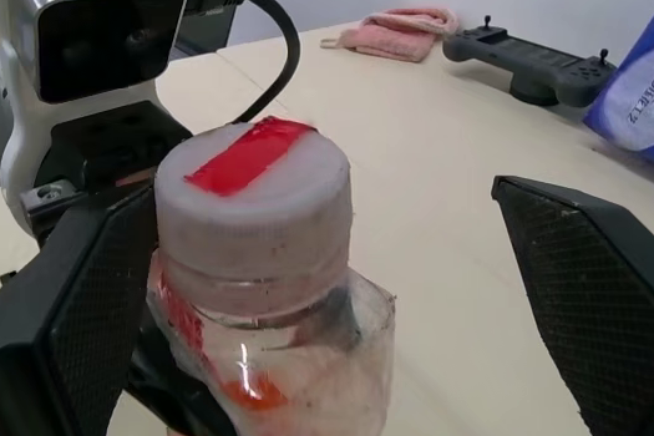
| the cap width, estimated | 0.037 m |
| the cap camera depth | 0.087 m |
